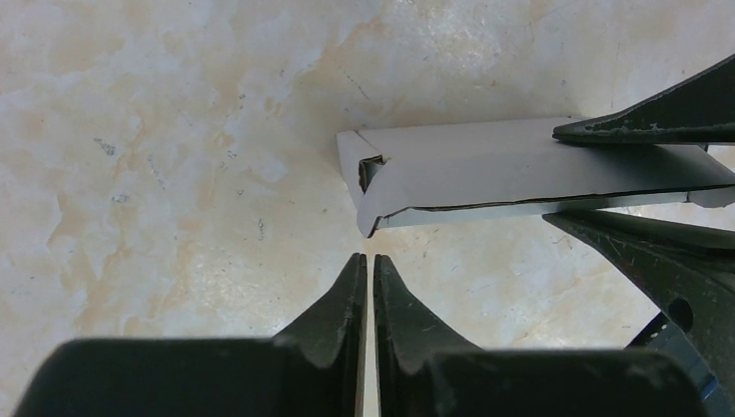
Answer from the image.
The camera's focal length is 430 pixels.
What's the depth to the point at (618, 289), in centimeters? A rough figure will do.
27

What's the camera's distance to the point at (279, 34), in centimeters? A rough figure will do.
20

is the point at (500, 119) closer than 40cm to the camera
yes

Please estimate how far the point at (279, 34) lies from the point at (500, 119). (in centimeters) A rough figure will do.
12

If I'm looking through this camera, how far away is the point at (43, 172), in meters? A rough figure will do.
0.20

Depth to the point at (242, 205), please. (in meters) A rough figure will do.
0.22

